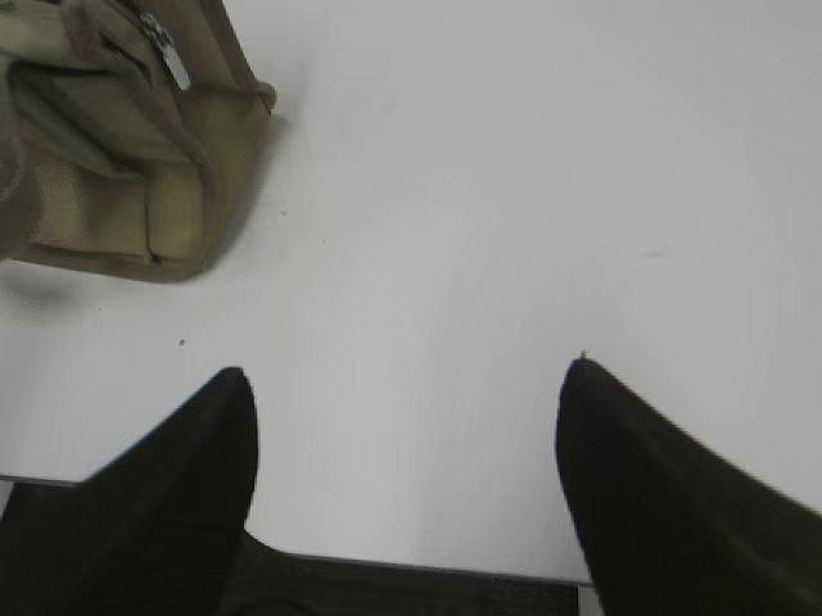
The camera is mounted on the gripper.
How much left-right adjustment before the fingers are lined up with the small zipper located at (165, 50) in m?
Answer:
Something like 0.113 meters left.
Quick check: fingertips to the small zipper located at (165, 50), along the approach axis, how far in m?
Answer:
0.231 meters in the pointing direction.
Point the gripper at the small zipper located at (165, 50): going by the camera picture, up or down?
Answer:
I'd say up.
